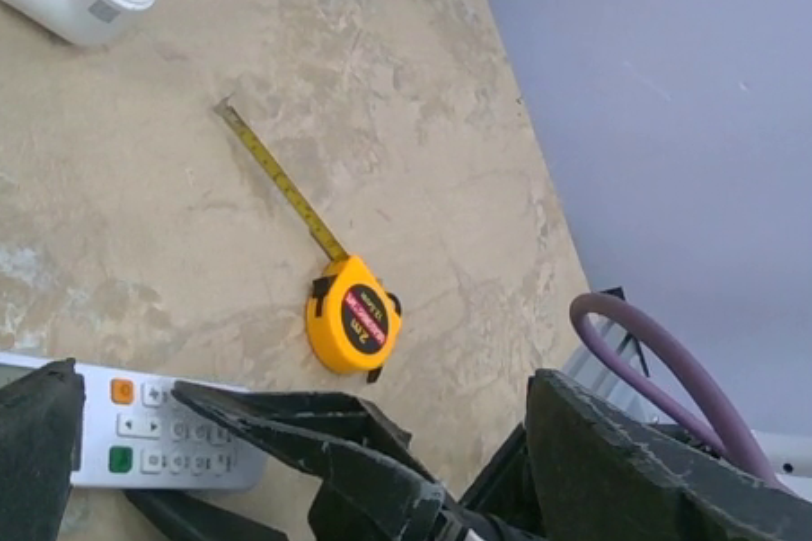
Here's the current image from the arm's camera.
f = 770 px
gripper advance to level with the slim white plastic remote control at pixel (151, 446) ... 68 mm
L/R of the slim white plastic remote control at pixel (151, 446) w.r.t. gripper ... Left
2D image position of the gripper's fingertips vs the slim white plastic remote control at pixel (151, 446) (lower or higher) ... Higher
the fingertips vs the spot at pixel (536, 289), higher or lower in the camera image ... Lower
